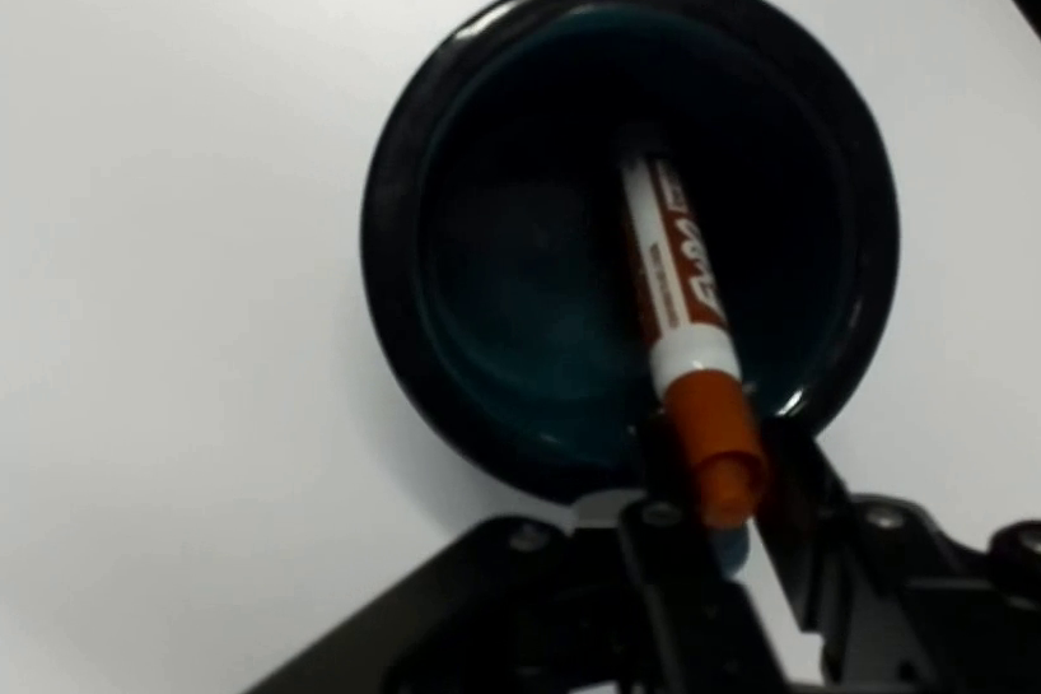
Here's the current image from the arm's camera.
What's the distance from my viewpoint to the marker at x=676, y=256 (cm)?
Roughly 18 centimetres from the viewpoint.
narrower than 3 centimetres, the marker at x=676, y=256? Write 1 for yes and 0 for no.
1
